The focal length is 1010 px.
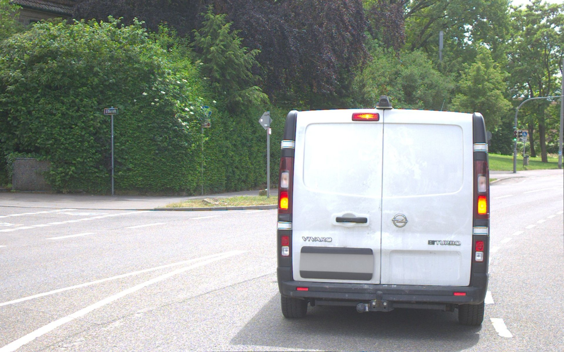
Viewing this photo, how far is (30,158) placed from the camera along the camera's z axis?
32.0 m

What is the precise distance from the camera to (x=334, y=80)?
49.0 meters

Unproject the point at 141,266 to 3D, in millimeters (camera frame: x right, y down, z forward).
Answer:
(-1843, 1245, 13375)

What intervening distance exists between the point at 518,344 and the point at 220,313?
9.37 feet

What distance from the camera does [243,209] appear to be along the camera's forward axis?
93.3ft

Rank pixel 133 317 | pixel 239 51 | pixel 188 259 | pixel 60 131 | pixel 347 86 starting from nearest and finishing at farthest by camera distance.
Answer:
pixel 133 317
pixel 188 259
pixel 60 131
pixel 239 51
pixel 347 86

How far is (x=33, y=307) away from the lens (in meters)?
9.73

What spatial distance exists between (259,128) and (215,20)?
14.2 ft

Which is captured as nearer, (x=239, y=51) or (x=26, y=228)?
(x=26, y=228)

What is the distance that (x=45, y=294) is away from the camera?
35.2ft

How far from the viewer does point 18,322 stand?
8.86 m

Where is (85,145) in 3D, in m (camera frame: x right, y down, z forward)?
(-6.19, -0.86, 31.98)

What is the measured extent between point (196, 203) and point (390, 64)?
990 inches

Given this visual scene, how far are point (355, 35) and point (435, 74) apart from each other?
1233 cm

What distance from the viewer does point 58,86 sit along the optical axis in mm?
32654

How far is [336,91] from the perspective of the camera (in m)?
41.0

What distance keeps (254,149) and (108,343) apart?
96.4 feet

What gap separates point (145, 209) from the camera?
2771 cm

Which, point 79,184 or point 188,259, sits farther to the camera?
point 79,184

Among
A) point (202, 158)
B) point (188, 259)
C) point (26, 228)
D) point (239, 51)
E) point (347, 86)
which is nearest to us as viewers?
point (188, 259)

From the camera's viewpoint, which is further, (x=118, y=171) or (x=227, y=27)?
(x=227, y=27)

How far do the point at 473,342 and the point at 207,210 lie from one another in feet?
64.9

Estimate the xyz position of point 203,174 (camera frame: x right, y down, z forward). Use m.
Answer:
(-2.58, 0.07, 33.82)
